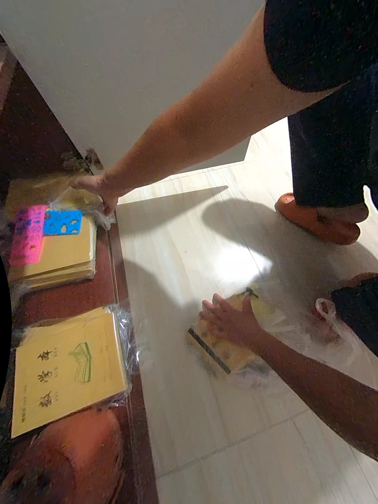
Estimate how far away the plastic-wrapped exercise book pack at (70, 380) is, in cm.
31.6
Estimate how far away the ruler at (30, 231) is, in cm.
40.6
